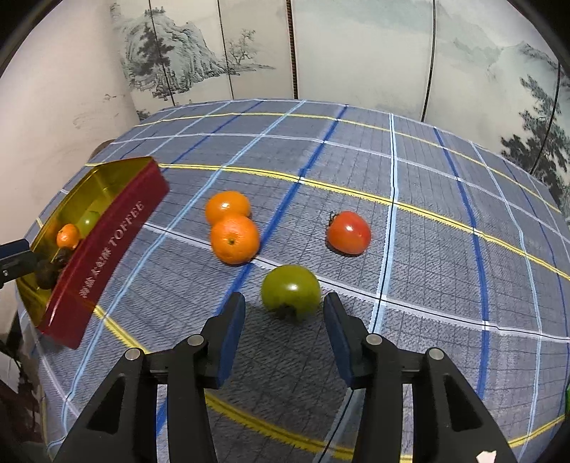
The red tomato near x=349, y=232 and the green tomato near x=290, y=292: which one is nearer to the camera?
Answer: The green tomato
How wide does the red tomato near x=349, y=232 measure? (in centimeters)
Answer: 3.4 centimeters
What's the depth to the desk near x=428, y=199? (in centimeters)
Answer: 20.6 centimeters
